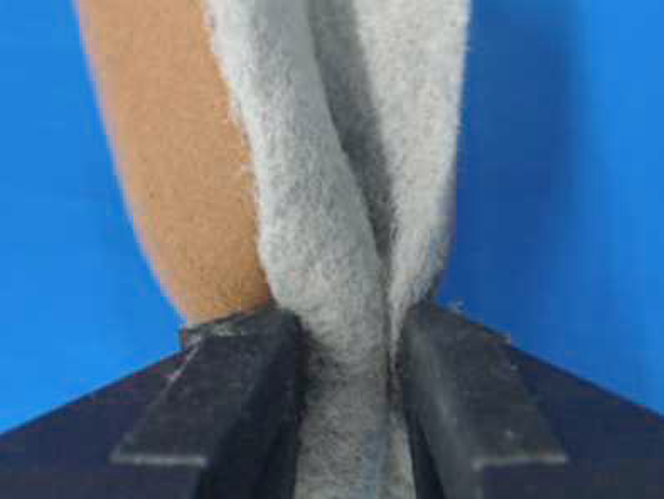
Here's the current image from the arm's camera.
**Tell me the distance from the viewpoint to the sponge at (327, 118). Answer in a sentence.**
Looking through the camera, the sponge at (327, 118) is about 152 mm away.

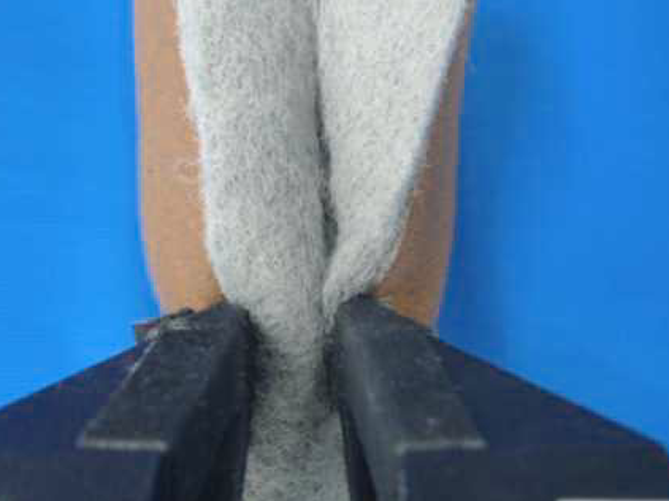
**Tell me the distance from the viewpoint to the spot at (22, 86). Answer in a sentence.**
Looking through the camera, the spot at (22, 86) is about 183 mm away.

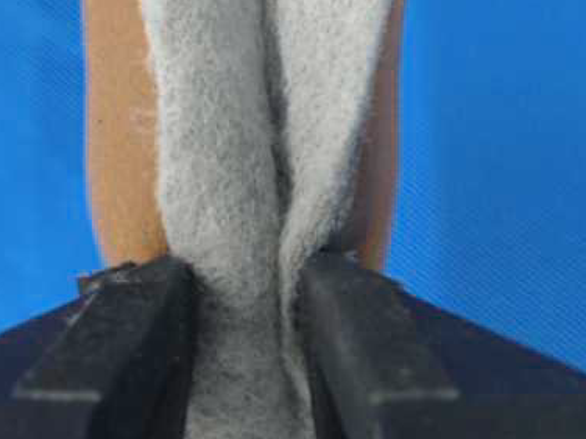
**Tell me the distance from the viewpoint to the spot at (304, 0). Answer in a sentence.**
Looking through the camera, the spot at (304, 0) is about 157 mm away.

